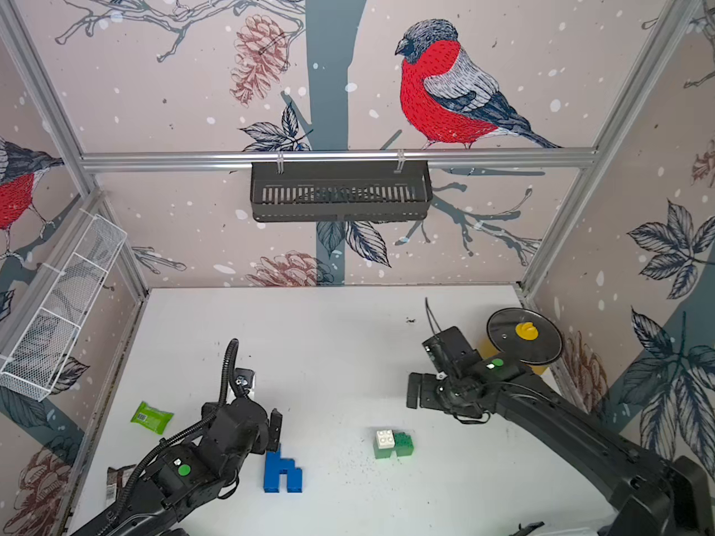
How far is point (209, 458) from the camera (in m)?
0.568
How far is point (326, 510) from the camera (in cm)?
82.7
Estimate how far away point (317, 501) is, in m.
0.840
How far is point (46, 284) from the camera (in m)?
0.770
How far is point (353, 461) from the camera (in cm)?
89.3
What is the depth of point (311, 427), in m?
0.925
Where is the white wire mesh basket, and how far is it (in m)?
(31, 370), 0.729 m
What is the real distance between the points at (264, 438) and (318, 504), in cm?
33.6
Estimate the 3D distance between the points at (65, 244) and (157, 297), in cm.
40.3
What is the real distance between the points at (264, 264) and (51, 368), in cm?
63.2
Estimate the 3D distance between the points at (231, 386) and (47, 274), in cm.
45.2
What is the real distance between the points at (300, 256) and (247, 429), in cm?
71.8
